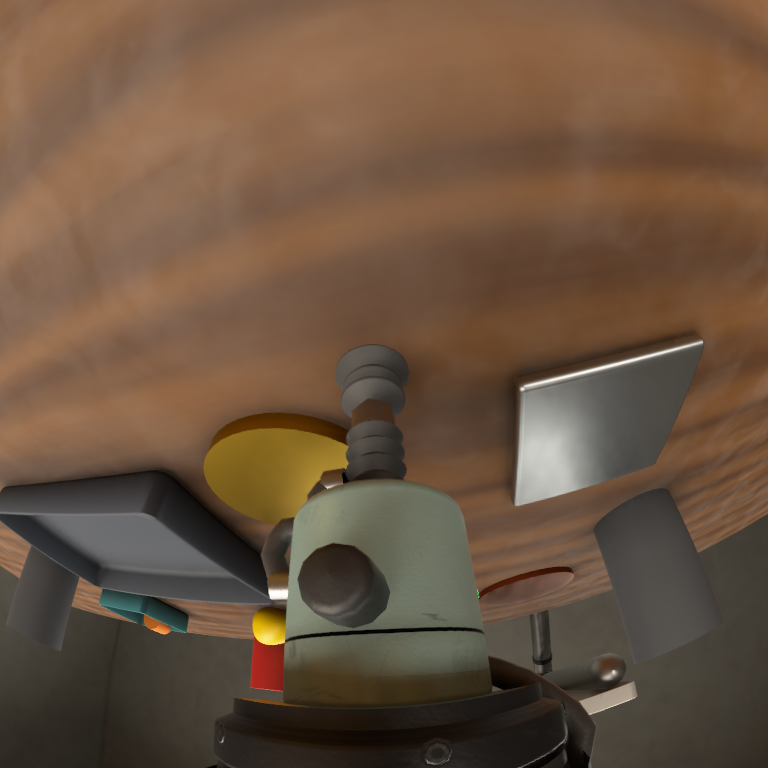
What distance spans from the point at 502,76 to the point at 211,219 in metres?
0.084

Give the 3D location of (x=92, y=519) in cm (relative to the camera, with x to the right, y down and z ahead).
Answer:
(-21.1, 9.8, 19.8)

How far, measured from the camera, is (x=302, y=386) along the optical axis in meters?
0.127

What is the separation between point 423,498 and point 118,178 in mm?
114

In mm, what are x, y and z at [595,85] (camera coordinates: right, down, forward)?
(55, -78, 63)

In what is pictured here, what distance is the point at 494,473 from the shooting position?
0.170 metres

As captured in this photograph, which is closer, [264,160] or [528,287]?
[264,160]

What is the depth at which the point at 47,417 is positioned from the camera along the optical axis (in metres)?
0.133

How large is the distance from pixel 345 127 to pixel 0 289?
0.144 m

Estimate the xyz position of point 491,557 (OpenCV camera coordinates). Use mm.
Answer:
(80, 129, 247)

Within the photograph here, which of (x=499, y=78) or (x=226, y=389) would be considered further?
(x=226, y=389)

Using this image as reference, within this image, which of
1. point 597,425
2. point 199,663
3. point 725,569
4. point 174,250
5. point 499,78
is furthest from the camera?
point 199,663

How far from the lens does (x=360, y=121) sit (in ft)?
0.239

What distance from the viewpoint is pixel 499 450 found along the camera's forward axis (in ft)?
0.517

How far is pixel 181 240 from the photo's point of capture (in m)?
0.089

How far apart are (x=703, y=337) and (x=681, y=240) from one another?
0.181 feet

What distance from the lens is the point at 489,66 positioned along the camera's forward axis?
63 mm

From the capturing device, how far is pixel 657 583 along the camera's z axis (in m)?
0.163

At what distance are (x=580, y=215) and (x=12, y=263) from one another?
0.630ft

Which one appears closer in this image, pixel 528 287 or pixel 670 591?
pixel 528 287

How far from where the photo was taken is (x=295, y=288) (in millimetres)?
102

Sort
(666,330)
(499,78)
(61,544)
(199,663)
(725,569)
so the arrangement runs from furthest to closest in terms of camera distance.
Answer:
1. (199,663)
2. (725,569)
3. (61,544)
4. (666,330)
5. (499,78)

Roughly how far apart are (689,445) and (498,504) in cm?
13.1
